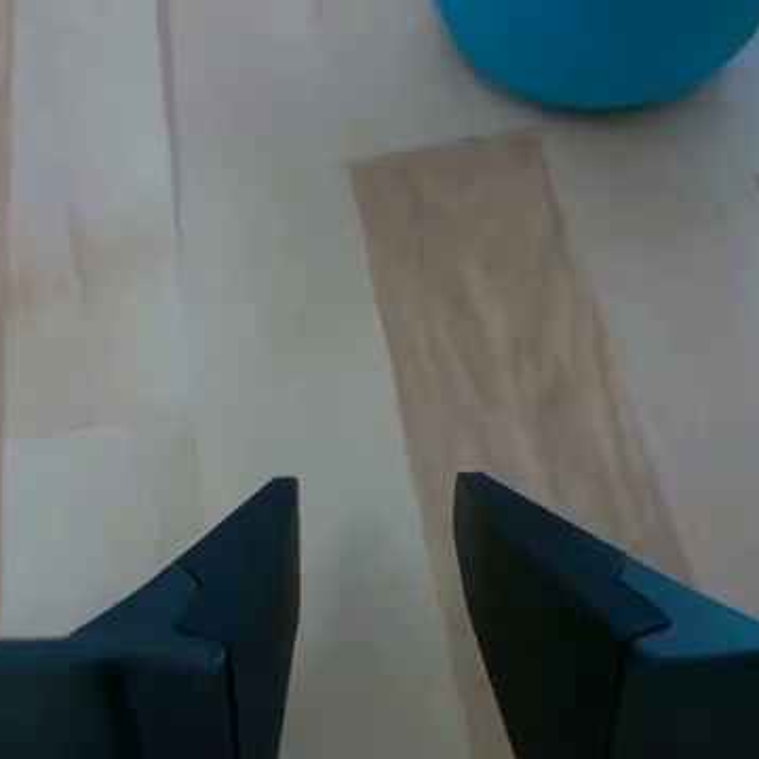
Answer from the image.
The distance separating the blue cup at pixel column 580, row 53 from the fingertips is 11.0 centimetres.
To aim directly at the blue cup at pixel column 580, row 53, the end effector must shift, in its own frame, up.
